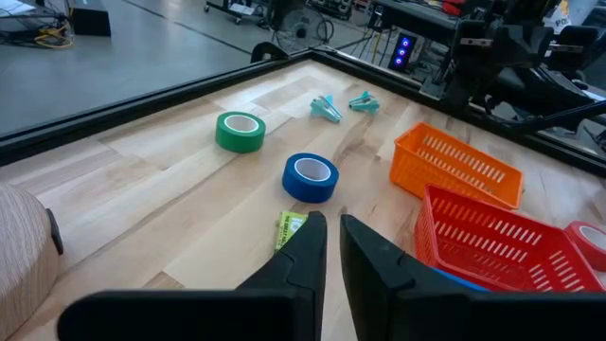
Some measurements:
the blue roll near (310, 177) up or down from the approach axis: Down.
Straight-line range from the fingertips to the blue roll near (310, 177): 24.4 centimeters.
